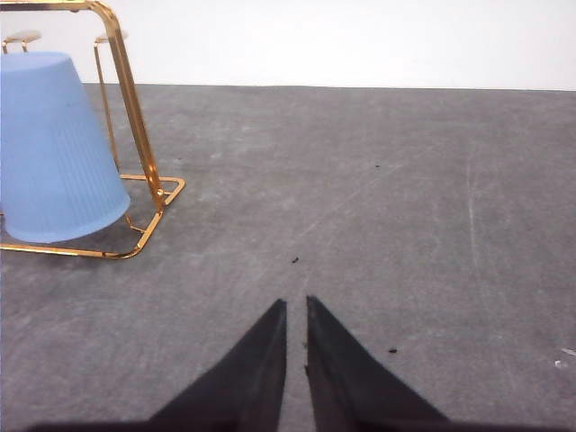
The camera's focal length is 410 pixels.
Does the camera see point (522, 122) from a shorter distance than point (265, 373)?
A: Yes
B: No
B

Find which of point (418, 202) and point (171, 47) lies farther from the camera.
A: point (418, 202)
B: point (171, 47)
B

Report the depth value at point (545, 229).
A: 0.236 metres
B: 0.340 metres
B

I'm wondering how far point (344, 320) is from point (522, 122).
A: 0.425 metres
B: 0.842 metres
A

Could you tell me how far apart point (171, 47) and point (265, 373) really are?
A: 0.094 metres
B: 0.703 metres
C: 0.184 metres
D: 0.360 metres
B

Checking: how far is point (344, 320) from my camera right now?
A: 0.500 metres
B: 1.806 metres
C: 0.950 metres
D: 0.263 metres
D

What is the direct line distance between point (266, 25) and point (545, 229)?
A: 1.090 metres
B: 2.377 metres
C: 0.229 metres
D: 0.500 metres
D

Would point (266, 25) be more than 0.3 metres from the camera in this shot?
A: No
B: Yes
B

